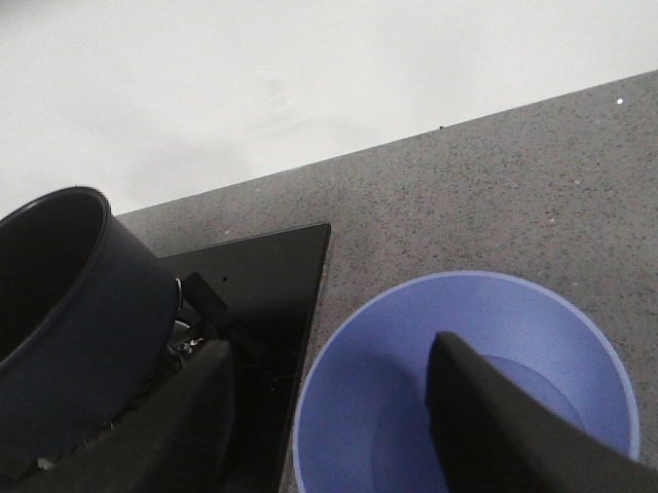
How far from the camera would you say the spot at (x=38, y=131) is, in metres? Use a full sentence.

From the viewpoint of this photo, the spot at (x=38, y=131) is 0.575 m away.

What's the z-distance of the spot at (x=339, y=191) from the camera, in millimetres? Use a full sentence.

The camera is separated from the spot at (x=339, y=191) by 492 mm.

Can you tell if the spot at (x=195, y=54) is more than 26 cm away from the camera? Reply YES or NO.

YES

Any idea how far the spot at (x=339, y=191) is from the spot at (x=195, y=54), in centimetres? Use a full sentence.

A straight line from the spot at (x=339, y=191) to the spot at (x=195, y=54) would be 18.4 cm long.

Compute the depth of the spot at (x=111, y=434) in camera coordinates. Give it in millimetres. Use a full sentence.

The depth of the spot at (x=111, y=434) is 76 mm.

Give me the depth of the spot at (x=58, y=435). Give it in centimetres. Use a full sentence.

The camera sees the spot at (x=58, y=435) at a depth of 29.4 cm.

